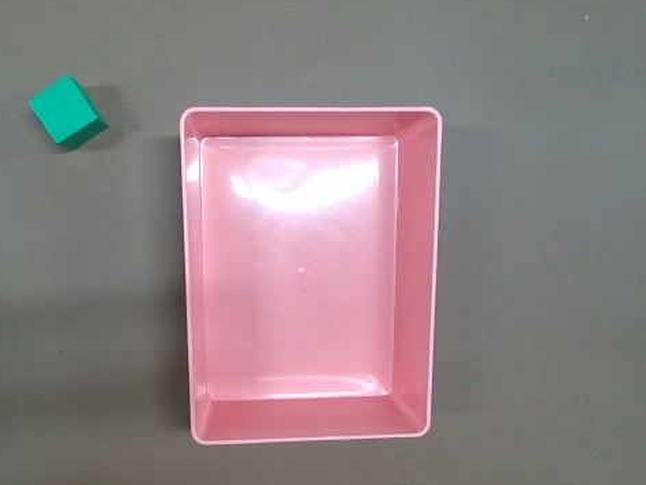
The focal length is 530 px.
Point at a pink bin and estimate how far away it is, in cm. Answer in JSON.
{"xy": [431, 252], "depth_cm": 50.6}
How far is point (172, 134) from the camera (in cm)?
56.5
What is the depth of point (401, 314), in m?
0.589
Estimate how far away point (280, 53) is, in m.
0.556
